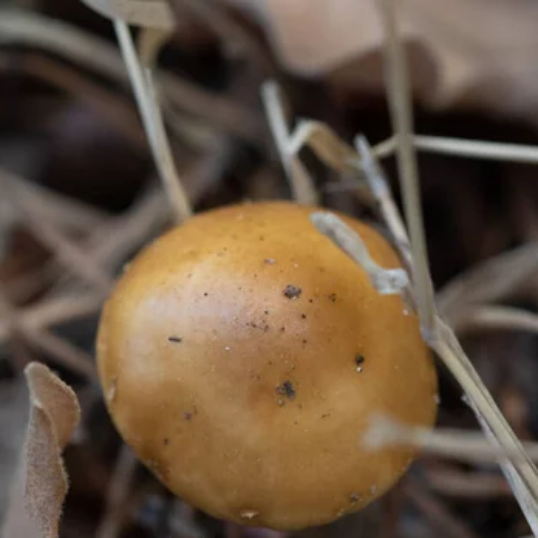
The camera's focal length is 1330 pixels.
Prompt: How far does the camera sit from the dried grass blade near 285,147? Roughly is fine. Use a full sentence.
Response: Looking through the camera, the dried grass blade near 285,147 is about 17cm away.

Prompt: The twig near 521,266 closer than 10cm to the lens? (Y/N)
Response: N

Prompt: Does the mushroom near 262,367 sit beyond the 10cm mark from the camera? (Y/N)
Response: Y

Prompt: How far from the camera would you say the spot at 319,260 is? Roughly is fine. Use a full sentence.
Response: The distance from the camera to the spot at 319,260 is 14cm.

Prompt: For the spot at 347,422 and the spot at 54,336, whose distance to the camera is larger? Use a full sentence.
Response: From the camera's viewpoint, the farther of the spot at 347,422 and the spot at 54,336 is the spot at 54,336.

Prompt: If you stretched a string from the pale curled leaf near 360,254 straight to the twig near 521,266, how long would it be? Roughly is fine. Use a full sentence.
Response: The distance from the pale curled leaf near 360,254 to the twig near 521,266 is 5cm.

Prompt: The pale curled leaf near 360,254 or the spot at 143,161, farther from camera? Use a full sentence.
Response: Seen from the camera, of the pale curled leaf near 360,254 and the spot at 143,161 the further one is the spot at 143,161.

